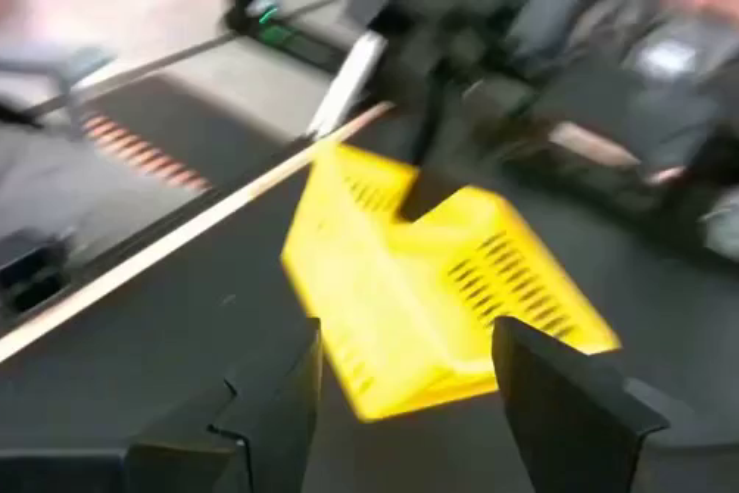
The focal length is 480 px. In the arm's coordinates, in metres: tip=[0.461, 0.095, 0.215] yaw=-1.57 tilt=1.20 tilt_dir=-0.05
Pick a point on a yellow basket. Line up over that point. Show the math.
Yellow basket: pixel (443, 295)
Spot straight below the gripper: below the image
Gap right in the image ≈ 0.047 m
Gap up in the image ≈ 0.136 m
Image right, in the arm's axes = (cos(yaw), sin(yaw)) = (cos(-1.57), sin(-1.57)) = (0.001, -1.000)
Image up, in the arm's axes = (-sin(yaw), cos(yaw)) = (1.000, 0.001)
Move = gap right × image right + gap up × image up = 0.047 × (0.001, -1.000) + 0.136 × (1.000, 0.001) = (0.136, -0.047) m
New position = tip + move = (0.461, 0.095) + (0.136, -0.047) = (0.597, 0.048) m
Length of the move = √(0.136² + (-0.047)²) = 0.144 m
Lined up already (within 0.02 m)? 0.144 ≥ 0.02, so no
